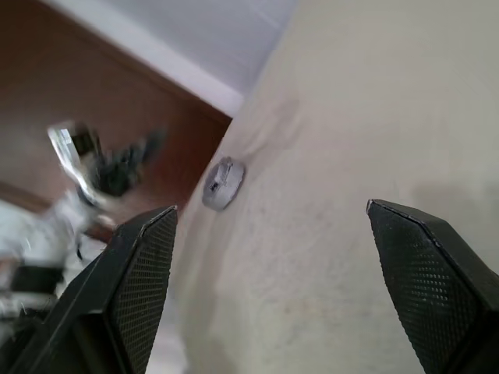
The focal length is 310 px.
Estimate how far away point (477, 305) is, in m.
0.058
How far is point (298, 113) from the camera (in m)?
0.440
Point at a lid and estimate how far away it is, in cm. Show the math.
Position in the image: (223, 183)
Edges: (210, 208), (234, 159)
Span in pixels = sqrt((234 - 210)^2 + (208 - 159)^2) = 55 px
Real span ≈ 9.4 cm
Depth = focal length * real span / span in pixels = 310 * 9.4 / 55 = 53.0 cm
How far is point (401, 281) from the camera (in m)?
0.086
